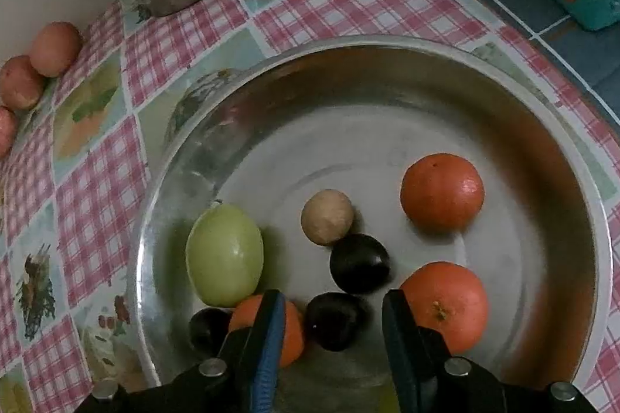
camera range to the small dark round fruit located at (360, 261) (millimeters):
154
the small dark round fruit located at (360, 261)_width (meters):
0.027
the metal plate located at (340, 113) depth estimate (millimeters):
195
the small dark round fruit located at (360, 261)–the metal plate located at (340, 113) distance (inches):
3.4
